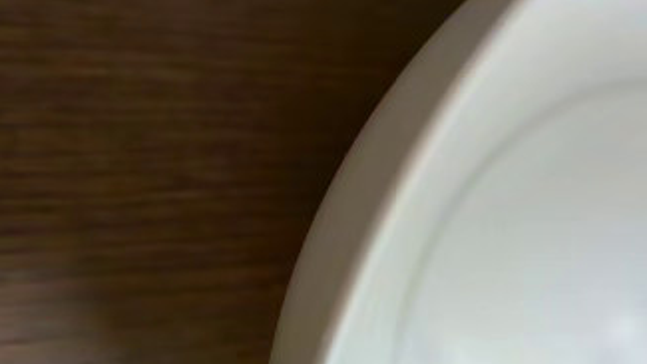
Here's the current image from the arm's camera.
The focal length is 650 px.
Kindly provide the distance between point (80, 343) and point (2, 245).
a. 4.0 cm
b. 1.2 cm
c. 2.2 cm
c. 2.2 cm
Kindly provide the distance between point (271, 257) and point (425, 207).
a. 1.5 cm
b. 3.0 cm
b. 3.0 cm
Kindly provide the distance between point (614, 359) and point (604, 189).
a. 2.5 cm
b. 4.0 cm
b. 4.0 cm
Does point (604, 189) fall at a range of less than 7 cm from the camera?
a. No
b. Yes
a. No
Distance from camera: which is greater, point (88, 229) or point (614, 359)?
a. point (88, 229)
b. point (614, 359)
b. point (614, 359)
Give the depth of point (425, 207) relative to the camera.
a. 26.3 cm
b. 55.8 cm
c. 12.4 cm
d. 5.8 cm
c. 12.4 cm
I need to know if point (80, 343) is closer than 7.6 cm to the camera.
a. Yes
b. No
b. No
